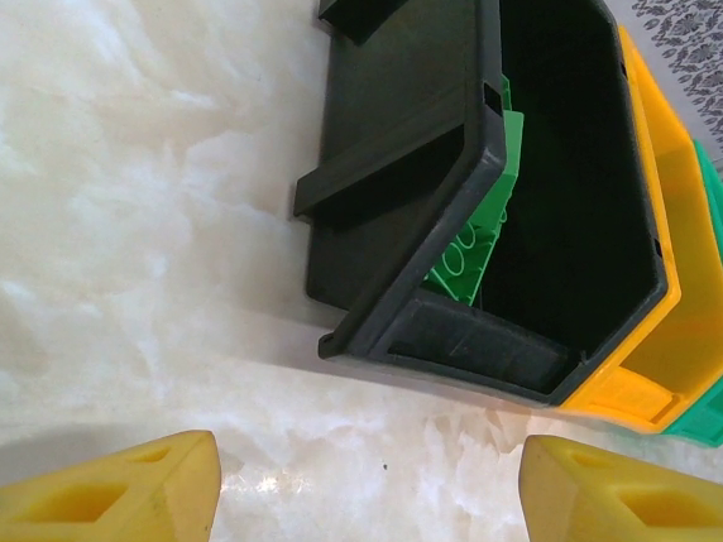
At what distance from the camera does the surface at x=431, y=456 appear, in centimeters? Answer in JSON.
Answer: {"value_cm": 18.9}
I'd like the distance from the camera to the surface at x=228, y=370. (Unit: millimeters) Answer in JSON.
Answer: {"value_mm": 140}
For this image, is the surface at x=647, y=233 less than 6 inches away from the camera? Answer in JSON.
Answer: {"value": false}
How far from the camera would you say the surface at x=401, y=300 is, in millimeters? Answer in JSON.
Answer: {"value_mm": 127}
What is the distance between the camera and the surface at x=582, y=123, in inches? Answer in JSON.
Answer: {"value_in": 8.8}
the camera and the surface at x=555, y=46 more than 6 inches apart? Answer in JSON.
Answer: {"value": true}
